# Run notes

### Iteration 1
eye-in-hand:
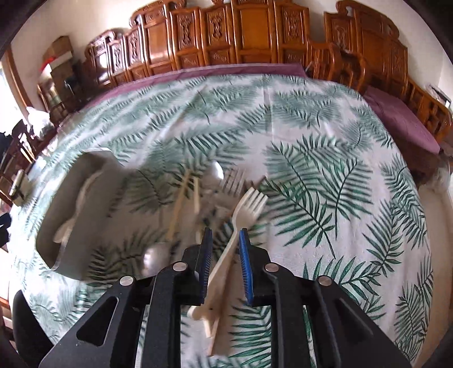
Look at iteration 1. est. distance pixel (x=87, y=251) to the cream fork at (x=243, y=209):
8.7 in
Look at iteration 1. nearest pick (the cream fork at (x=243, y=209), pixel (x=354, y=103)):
the cream fork at (x=243, y=209)

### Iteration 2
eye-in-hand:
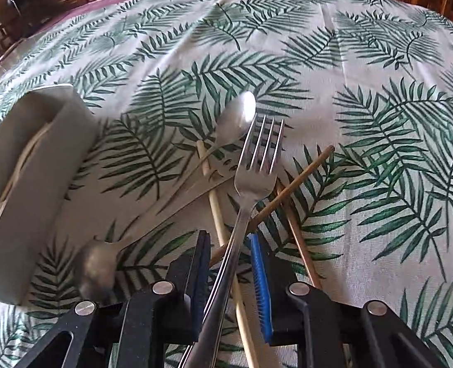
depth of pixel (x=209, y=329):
4.8 in
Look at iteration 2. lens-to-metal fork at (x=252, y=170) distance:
6.7 in
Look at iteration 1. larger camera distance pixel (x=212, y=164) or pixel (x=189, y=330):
pixel (x=212, y=164)

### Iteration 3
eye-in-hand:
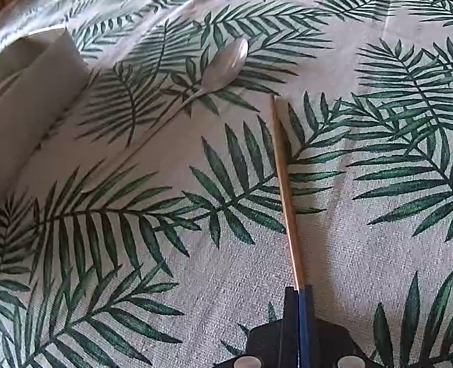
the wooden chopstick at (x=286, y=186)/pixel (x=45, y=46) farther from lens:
pixel (x=45, y=46)
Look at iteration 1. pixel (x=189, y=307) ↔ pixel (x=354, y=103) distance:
21.9 in
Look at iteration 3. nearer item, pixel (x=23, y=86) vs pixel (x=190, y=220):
pixel (x=190, y=220)
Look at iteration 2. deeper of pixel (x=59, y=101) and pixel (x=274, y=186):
pixel (x=59, y=101)
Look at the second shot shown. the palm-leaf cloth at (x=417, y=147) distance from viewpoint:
6.6 in
